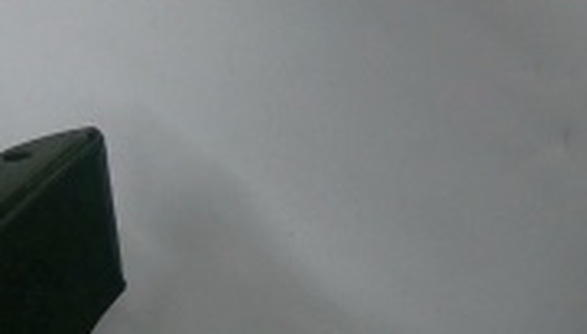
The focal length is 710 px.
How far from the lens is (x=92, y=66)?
117mm

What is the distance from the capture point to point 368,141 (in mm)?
107

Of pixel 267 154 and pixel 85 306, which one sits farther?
pixel 267 154

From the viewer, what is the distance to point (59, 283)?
0.079m

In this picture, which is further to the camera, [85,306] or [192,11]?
[192,11]

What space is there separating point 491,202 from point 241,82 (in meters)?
0.043

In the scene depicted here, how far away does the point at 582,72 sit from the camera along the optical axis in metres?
0.104

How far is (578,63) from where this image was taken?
0.104 metres

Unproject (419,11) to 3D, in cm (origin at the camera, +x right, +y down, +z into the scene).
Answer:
(2.0, -2.5, 11.1)

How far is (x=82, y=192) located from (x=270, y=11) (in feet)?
0.153

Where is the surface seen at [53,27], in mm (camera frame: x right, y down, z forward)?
(-38, -23, 120)

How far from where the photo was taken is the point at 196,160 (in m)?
0.111

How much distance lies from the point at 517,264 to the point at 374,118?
3.1 centimetres

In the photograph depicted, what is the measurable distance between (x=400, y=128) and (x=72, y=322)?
0.052 metres

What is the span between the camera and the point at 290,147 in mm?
109

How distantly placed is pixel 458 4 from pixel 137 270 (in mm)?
64

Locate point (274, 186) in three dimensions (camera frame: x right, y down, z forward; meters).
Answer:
(-0.003, 0.003, 0.108)

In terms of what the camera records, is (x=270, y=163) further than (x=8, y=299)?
Yes

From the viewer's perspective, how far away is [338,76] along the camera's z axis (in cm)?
11.0

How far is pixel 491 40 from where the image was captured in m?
0.108

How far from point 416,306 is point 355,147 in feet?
0.083
